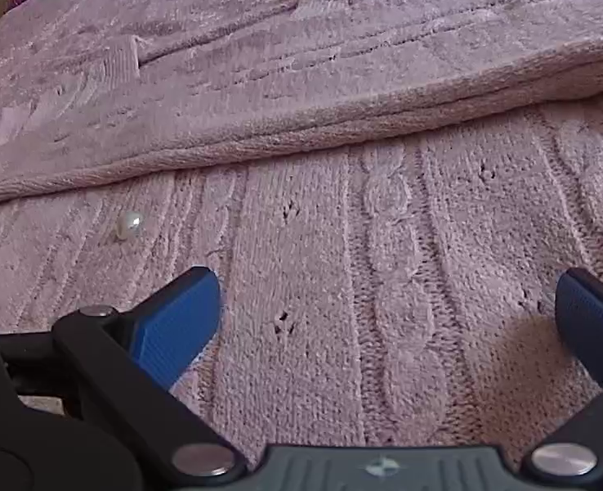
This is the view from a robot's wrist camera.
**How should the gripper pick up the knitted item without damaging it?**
Pinch a fold gently, without snagging the yarn.

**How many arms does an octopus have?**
An octopus has eight arms.

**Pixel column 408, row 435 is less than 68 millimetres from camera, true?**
No.

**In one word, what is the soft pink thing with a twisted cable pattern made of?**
Knit

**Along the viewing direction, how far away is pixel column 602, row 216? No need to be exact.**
Roughly 166 millimetres.

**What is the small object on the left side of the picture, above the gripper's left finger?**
It is a small, shiny, pearl-like bead or button.

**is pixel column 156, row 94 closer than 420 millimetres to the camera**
Yes.

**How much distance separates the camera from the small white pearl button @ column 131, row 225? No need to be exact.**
Roughly 257 millimetres.

